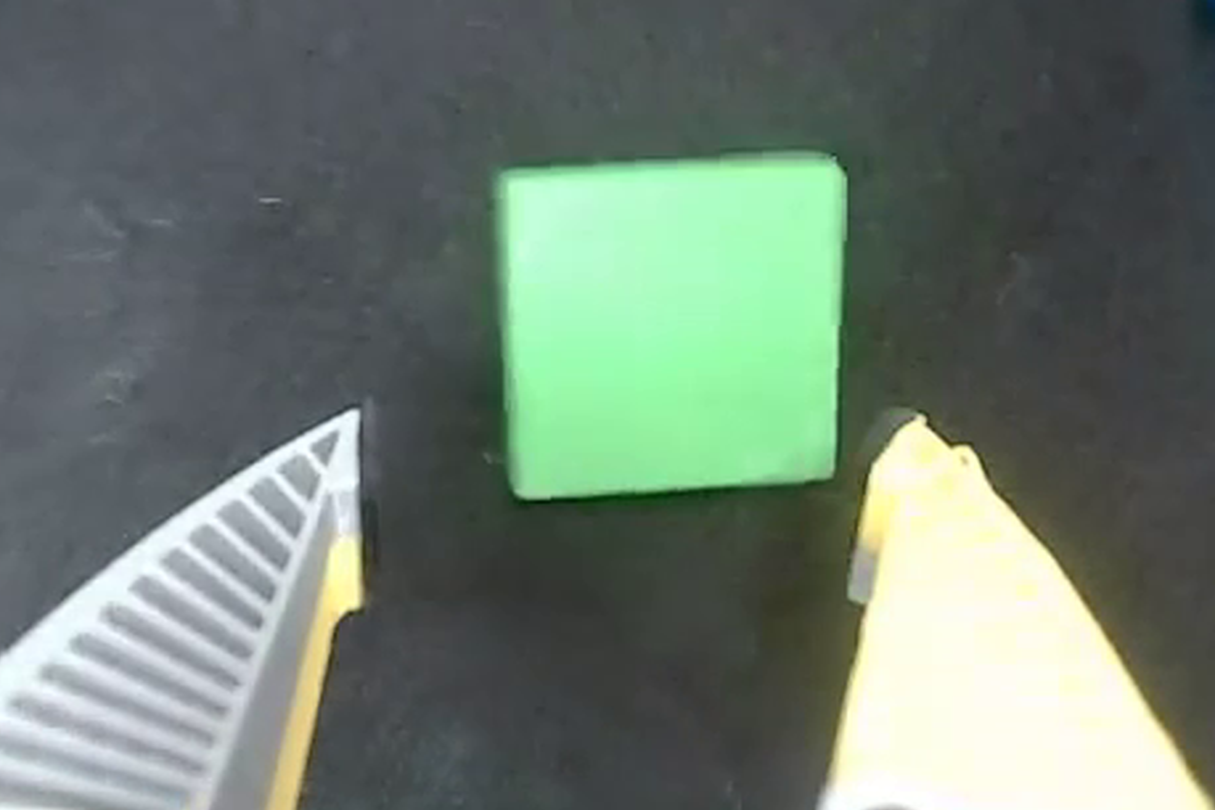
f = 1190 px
teleop here, will the green square block fit between the pads at 3.7 inches open?
yes
How far does the camera sit from the green square block? Reply in plain English.
The depth of the green square block is 5.2 inches.
